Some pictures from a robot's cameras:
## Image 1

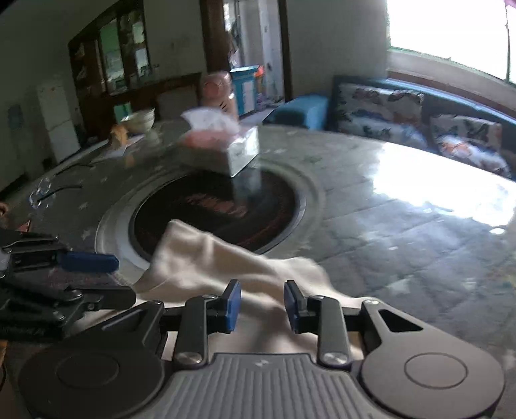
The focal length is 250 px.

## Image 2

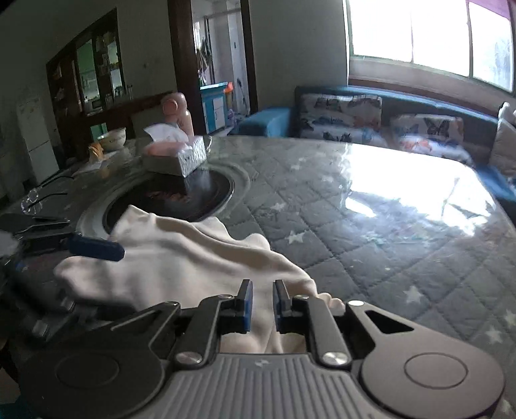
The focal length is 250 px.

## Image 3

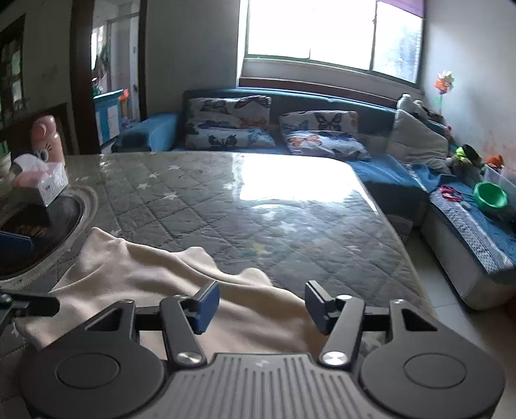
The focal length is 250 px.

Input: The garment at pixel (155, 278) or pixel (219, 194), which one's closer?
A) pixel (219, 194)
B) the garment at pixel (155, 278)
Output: B
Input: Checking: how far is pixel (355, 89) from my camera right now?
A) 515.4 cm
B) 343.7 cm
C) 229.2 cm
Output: C
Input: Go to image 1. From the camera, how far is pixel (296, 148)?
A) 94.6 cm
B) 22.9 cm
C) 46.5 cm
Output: C
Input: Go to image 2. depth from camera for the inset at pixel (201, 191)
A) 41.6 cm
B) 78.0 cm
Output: A
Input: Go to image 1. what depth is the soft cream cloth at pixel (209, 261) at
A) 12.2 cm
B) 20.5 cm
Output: B
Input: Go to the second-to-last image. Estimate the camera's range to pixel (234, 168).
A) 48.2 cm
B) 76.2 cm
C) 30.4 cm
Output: A
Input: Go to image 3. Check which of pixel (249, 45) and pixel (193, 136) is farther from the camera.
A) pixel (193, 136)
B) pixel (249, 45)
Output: B
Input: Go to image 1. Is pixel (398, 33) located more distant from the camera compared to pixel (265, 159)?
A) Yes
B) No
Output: A
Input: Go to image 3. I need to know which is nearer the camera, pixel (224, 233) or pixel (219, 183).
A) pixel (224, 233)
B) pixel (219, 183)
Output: A
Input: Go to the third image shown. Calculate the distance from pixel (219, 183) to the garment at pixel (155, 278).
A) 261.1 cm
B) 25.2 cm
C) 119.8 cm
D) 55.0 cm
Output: B
